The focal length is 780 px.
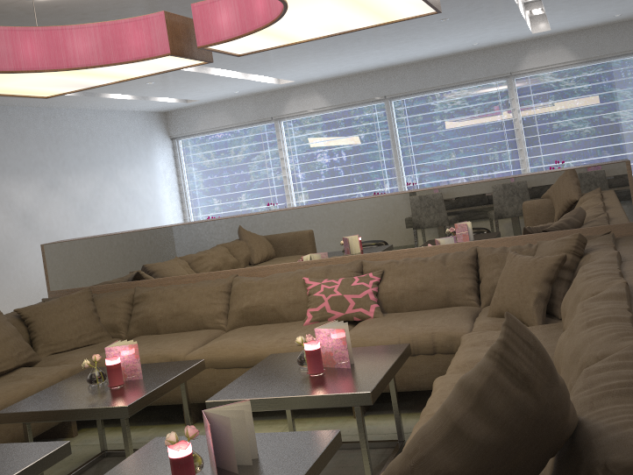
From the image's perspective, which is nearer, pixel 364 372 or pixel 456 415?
pixel 456 415

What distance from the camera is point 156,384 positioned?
11.2ft

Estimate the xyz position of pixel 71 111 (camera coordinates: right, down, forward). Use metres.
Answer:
(-3.16, -1.62, 9.87)

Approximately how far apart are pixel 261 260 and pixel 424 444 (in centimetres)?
351

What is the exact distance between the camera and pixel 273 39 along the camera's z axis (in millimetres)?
3873

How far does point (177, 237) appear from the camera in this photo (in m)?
4.96

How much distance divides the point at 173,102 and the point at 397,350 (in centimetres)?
840

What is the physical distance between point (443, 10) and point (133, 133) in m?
5.72

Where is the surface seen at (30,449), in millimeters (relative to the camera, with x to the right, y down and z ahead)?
(-992, 727, 2781)

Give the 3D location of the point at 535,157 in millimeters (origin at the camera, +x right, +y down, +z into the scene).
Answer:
(2957, -1084, 10426)

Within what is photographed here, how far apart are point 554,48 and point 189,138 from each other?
5.65m

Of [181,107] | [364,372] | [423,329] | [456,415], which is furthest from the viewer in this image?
[181,107]

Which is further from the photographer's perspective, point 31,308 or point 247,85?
point 247,85

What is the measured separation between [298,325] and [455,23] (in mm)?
4744

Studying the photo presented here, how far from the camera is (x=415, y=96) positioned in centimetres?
1092

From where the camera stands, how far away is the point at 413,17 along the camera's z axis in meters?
3.82

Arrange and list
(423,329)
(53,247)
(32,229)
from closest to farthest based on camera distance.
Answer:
(423,329), (53,247), (32,229)

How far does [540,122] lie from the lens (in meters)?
10.5

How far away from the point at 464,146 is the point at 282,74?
283 centimetres

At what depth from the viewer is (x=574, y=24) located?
9324 millimetres

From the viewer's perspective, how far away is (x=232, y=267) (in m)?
4.86

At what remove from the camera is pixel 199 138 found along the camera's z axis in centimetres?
1215

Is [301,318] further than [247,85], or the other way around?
[247,85]
